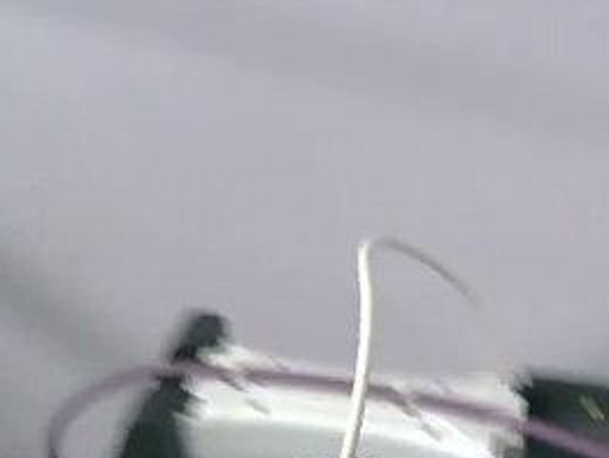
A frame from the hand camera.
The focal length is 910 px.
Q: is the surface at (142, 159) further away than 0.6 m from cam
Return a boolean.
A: true
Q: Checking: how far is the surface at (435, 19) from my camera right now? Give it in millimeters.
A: about 816 mm
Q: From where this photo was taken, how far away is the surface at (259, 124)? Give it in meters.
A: about 0.820 m
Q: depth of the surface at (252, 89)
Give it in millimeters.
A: about 807 mm
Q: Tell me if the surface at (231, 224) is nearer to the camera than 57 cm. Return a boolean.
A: false
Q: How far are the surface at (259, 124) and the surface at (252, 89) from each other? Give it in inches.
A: about 1.2 in
